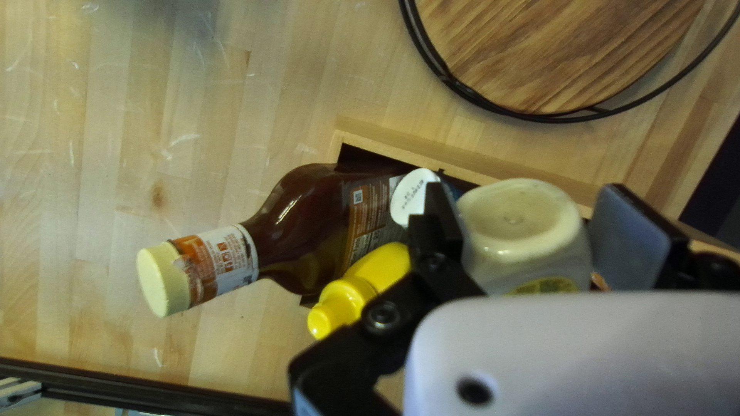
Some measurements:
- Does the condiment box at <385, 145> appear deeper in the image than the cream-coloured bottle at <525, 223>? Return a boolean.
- True
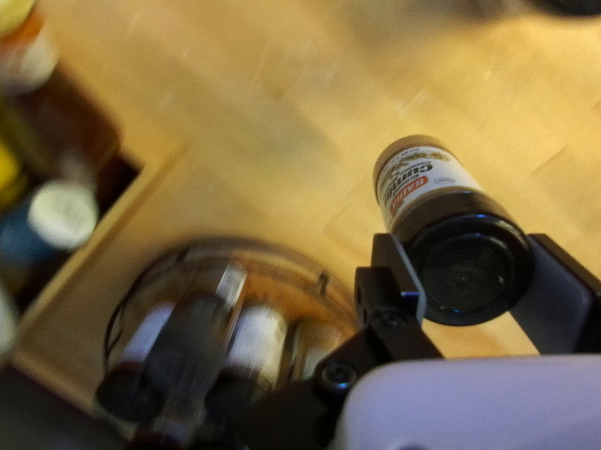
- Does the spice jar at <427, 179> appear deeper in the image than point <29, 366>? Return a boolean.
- False
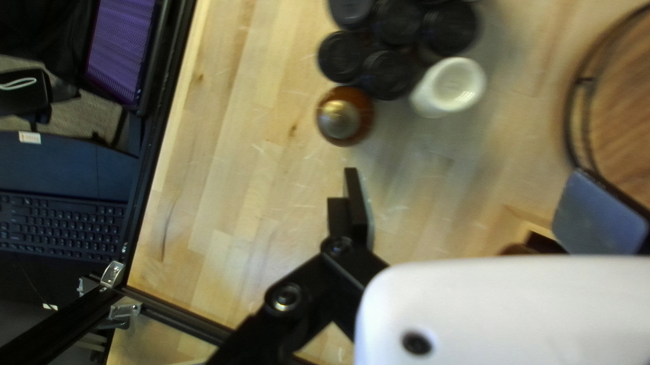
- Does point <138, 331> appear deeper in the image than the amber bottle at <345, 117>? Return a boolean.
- True
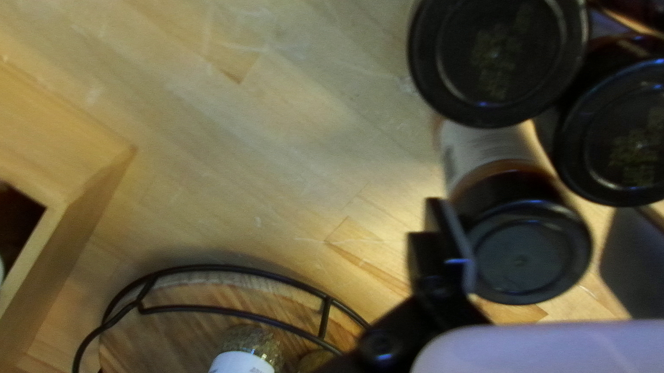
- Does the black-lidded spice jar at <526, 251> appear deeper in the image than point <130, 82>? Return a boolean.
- False
